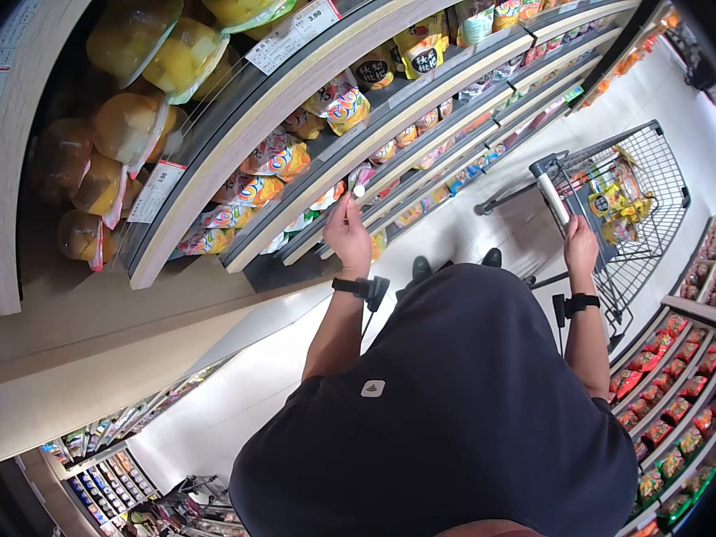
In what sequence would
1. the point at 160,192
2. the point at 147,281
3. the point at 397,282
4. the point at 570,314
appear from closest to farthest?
the point at 160,192
the point at 147,281
the point at 570,314
the point at 397,282

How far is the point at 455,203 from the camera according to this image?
1.393 m

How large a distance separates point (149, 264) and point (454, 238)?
4.610 ft

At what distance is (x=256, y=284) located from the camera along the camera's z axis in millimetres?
862

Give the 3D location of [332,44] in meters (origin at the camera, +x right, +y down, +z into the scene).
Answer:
(-0.021, -0.205, 0.190)

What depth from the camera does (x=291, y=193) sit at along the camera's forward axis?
18.19 inches

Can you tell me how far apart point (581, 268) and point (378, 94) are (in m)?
0.510

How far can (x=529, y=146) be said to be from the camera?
116.0 centimetres

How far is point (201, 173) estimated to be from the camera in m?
0.239

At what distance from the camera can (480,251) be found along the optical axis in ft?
4.598

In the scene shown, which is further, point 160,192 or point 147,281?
point 147,281

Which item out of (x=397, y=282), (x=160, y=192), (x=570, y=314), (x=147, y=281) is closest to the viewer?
(x=160, y=192)

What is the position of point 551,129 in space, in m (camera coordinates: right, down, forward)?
(1.107, -0.784, 1.129)

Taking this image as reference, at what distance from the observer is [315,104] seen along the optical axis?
1.034 feet

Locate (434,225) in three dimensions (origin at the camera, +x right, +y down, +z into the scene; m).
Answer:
(0.417, -0.230, 1.444)

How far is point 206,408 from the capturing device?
2.010 meters

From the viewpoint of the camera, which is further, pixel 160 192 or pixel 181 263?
pixel 181 263

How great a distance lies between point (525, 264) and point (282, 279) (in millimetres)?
1239

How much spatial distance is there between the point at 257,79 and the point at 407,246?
134.4 centimetres

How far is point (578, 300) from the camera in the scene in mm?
419

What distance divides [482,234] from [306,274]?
0.949 meters

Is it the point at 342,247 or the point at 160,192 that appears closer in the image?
the point at 160,192

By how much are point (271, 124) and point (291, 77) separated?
56mm
